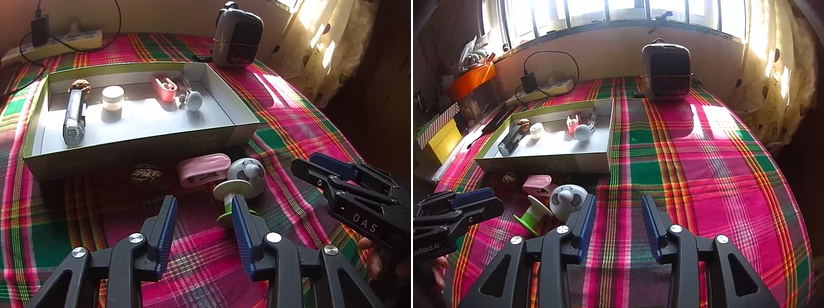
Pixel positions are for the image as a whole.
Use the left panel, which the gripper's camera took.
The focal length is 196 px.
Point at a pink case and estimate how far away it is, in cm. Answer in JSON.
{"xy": [203, 168], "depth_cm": 16.7}
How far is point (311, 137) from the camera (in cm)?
30.0
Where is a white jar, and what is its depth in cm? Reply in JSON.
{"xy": [113, 97], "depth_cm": 20.3}
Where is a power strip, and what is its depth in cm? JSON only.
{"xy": [57, 43], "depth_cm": 27.8}
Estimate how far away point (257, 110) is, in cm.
30.6
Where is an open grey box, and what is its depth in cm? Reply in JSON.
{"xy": [140, 154], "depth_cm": 16.6}
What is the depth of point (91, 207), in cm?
13.6
